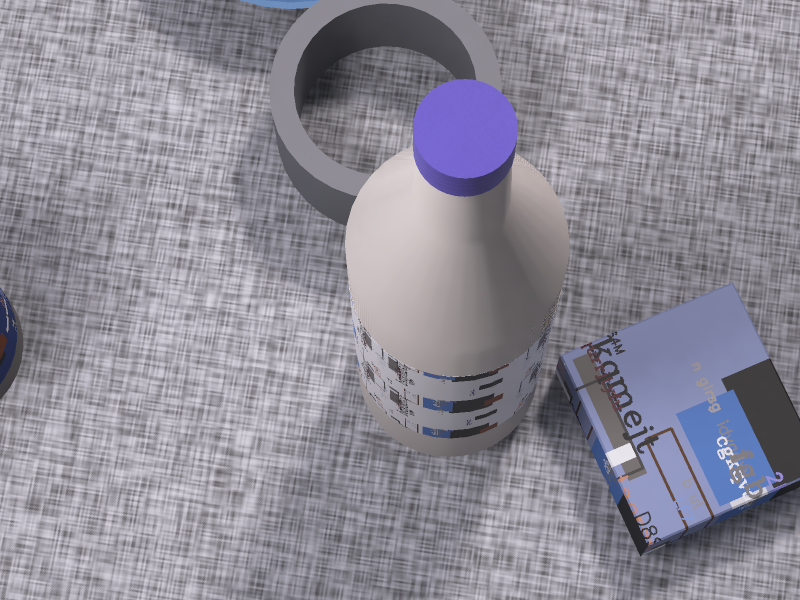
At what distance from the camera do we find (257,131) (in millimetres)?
920

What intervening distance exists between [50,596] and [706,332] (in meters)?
0.291

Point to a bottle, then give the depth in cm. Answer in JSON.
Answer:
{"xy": [455, 276], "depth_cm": 67.1}

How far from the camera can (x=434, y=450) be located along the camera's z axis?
0.872m

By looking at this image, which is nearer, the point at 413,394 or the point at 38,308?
the point at 413,394

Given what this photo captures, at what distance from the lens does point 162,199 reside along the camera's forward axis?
0.913 metres

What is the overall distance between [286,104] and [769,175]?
0.213m

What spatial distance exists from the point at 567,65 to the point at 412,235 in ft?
0.927

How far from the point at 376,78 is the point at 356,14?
1.74 inches

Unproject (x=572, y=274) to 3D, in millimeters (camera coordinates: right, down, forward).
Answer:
(74, -11, 903)

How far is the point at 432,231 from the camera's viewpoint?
0.655 metres

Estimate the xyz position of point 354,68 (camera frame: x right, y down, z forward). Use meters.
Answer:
(-0.020, -0.102, 0.928)

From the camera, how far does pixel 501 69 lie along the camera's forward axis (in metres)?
0.927

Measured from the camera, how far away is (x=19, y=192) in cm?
91.4

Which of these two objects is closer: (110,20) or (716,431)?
(716,431)

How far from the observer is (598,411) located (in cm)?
85.5

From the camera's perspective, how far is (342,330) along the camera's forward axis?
0.897 meters
